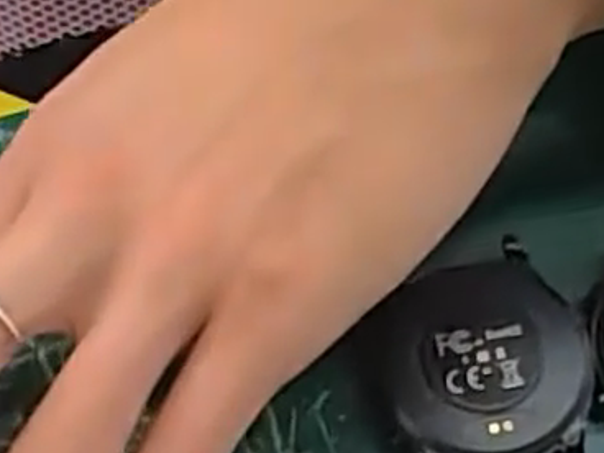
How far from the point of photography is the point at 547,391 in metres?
0.233

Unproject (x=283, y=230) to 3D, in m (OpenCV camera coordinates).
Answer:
(-0.003, 0.001, 0.198)

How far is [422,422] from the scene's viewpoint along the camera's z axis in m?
0.233

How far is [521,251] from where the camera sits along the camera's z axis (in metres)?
0.251

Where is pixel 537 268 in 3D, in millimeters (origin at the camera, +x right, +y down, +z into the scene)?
(51, 9, 250)

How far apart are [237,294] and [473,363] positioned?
60 mm

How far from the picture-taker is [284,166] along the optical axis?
0.199 m

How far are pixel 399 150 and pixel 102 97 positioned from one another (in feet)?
0.192

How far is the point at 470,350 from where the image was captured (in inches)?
9.33

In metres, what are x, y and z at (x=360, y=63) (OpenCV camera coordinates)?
(0.010, -0.028, 0.200)

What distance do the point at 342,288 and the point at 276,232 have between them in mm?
16

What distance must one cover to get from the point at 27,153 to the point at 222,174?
0.161 feet

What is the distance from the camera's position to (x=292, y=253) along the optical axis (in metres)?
0.199

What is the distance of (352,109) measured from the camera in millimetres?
200

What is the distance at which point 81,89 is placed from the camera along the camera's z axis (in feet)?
0.741

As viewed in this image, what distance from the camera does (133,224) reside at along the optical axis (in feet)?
0.669

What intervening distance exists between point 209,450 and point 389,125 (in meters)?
0.067
